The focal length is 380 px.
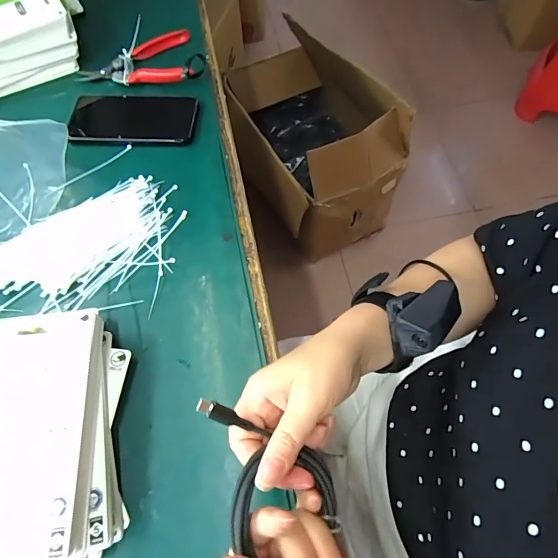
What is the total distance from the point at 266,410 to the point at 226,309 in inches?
5.13

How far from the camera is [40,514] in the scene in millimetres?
269

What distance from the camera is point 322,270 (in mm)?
1226

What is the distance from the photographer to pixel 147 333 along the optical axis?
1.216 ft

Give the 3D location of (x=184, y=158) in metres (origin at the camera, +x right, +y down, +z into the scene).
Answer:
(-0.114, -0.145, 0.462)

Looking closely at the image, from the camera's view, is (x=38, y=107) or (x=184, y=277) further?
(x=38, y=107)

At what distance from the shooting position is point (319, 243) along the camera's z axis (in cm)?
120.1

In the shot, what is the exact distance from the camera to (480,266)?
0.350m

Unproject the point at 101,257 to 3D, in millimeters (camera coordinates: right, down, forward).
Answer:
(-187, -22, 404)

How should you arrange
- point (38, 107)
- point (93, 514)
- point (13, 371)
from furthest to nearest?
point (38, 107) → point (13, 371) → point (93, 514)

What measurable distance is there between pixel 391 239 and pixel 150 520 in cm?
109.3

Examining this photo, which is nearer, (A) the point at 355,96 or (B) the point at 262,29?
(A) the point at 355,96

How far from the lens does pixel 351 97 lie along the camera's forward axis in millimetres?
1135

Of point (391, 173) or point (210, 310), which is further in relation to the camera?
point (391, 173)

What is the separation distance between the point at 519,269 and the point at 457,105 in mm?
1598

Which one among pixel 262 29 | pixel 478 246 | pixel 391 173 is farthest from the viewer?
pixel 262 29

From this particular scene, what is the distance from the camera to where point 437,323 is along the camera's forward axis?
272 millimetres

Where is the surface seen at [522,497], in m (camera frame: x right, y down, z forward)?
(0.143, 0.129, 0.227)

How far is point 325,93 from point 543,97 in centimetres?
82.2

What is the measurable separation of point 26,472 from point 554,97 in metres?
1.800

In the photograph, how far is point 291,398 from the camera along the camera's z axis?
0.256 m

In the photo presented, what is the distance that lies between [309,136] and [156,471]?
119.6 cm

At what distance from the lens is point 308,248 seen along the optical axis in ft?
3.946
